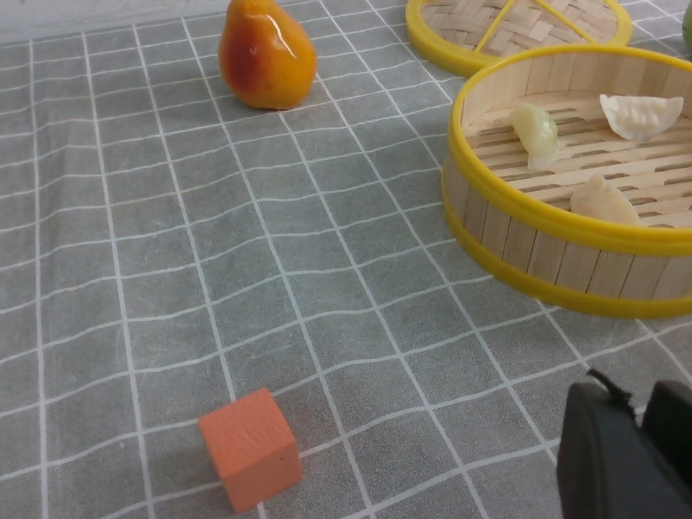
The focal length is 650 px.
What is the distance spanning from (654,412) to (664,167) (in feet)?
1.26

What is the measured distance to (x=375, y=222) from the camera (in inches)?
17.76

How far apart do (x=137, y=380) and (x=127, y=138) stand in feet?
0.80

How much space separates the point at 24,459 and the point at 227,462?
11.5cm

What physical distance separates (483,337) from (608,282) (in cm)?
7.7

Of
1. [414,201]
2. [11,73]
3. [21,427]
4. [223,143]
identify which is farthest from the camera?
[11,73]

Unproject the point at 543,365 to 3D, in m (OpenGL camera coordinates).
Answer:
(0.110, -0.059, -0.360)

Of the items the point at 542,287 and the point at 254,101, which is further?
the point at 254,101

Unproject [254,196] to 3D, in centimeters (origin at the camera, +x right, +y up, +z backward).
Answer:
(-6.6, 4.5, -47.2)

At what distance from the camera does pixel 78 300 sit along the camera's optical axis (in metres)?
0.40

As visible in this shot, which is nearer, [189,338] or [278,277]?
[189,338]

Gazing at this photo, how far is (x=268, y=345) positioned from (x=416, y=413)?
3.69 inches

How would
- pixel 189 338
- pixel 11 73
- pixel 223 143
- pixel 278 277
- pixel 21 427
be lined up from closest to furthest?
pixel 21 427 → pixel 189 338 → pixel 278 277 → pixel 223 143 → pixel 11 73

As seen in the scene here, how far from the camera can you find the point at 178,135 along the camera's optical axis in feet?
1.74

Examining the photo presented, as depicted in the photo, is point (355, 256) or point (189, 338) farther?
point (355, 256)

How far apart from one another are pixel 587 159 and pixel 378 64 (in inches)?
9.47

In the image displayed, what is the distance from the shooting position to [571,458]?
0.11 m

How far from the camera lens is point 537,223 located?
1.190 feet

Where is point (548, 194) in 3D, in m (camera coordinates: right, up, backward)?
(0.132, 0.042, -0.420)

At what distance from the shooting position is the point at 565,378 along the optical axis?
0.35 m

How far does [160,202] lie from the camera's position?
0.47m

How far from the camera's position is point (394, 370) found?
36.0cm

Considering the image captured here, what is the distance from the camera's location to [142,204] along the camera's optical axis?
0.47 metres
